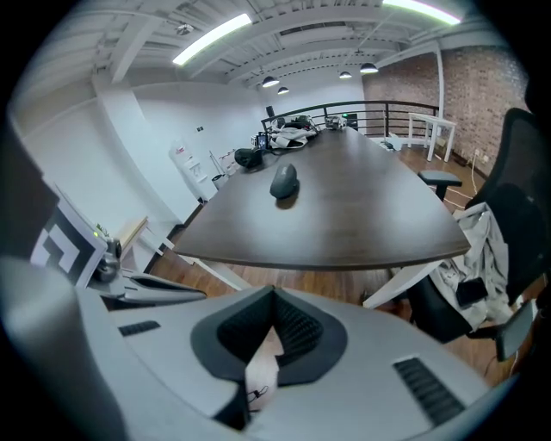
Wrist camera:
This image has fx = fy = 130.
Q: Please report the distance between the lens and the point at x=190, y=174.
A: 204.9cm
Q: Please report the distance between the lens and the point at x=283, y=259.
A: 23.3cm
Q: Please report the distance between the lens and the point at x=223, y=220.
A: 38.8cm
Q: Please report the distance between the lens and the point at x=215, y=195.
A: 56.5cm
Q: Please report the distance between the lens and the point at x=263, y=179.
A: 52.2cm
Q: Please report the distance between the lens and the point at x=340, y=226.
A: 24.3cm
